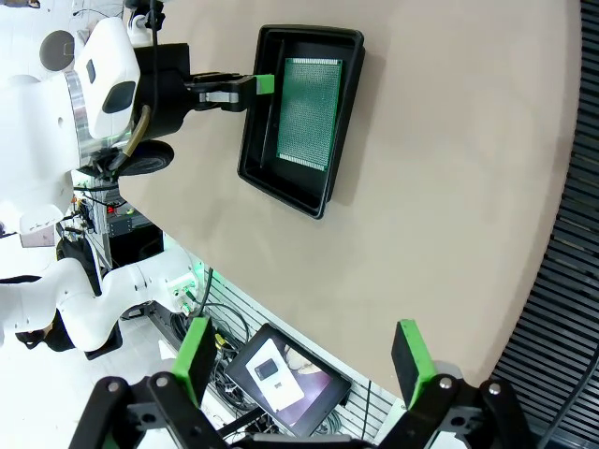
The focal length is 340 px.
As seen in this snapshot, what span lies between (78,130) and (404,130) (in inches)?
10.85

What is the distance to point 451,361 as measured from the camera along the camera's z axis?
0.304 meters

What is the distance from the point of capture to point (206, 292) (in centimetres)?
80.1

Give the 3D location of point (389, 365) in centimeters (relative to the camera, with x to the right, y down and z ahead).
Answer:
(10.6, 15.3, 36.1)

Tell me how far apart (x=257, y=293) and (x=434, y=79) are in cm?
37.8

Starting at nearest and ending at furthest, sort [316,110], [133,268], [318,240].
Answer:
[316,110] < [318,240] < [133,268]

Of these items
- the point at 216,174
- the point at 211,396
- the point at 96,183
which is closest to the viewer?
the point at 216,174

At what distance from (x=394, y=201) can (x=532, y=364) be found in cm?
20.1

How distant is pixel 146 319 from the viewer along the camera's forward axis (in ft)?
10.940

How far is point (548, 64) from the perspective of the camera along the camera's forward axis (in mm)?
182

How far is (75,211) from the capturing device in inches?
73.29

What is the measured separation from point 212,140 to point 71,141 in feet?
0.955

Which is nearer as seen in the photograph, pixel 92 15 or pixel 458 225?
pixel 458 225

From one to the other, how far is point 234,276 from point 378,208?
289 millimetres

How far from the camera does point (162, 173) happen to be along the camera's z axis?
629 mm

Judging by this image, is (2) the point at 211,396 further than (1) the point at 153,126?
Yes

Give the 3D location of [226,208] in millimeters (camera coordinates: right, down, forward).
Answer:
(-109, -40, 501)

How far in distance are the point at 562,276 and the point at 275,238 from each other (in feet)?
1.105

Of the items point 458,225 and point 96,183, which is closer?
point 458,225

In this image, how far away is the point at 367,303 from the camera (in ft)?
1.191

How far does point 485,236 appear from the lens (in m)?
0.258

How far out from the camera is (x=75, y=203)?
1.788 meters

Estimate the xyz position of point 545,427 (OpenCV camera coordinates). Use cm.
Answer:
(23.1, 18.2, 21.4)
